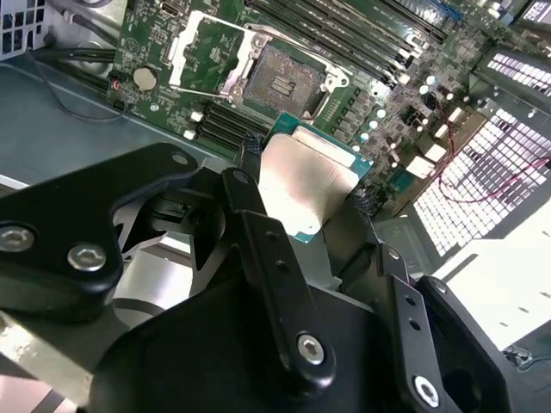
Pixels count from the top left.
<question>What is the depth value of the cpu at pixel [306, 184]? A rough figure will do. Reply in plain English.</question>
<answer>148 millimeters from the camera.</answer>
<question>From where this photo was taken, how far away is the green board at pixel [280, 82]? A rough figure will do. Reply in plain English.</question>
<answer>306 millimeters.</answer>
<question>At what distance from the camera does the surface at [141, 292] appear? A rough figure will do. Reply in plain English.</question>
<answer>Estimated at 379 millimeters.</answer>
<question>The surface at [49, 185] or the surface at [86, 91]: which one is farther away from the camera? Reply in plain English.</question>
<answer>The surface at [86, 91] is further away.</answer>
